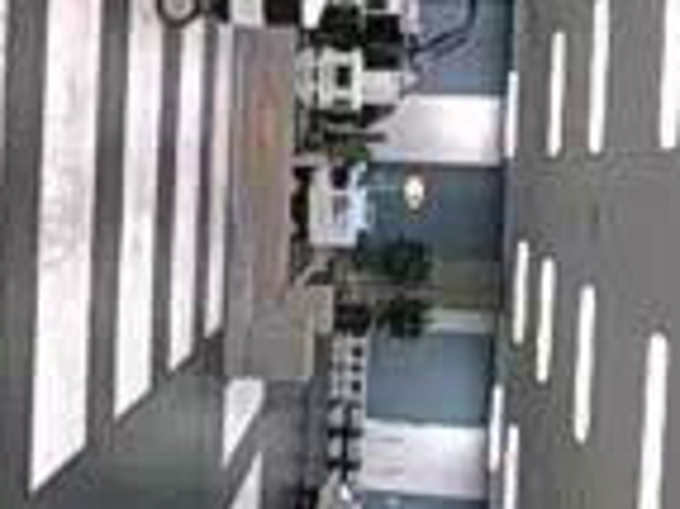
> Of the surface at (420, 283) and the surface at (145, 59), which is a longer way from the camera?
The surface at (420, 283).
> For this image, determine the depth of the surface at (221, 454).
About 6.78 meters.
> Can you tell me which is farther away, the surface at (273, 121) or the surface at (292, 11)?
The surface at (273, 121).
